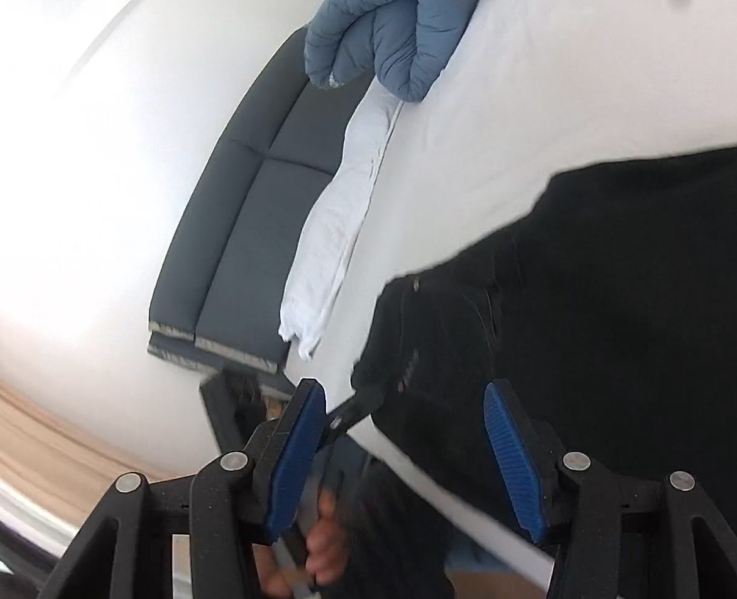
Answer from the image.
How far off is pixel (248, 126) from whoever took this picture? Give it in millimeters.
1825 mm
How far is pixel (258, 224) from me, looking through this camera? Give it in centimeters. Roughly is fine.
184 cm
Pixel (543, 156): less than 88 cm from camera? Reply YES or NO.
YES
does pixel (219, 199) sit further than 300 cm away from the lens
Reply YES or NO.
NO
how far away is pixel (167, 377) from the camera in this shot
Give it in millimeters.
1936 mm
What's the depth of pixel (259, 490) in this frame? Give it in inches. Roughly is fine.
3 in
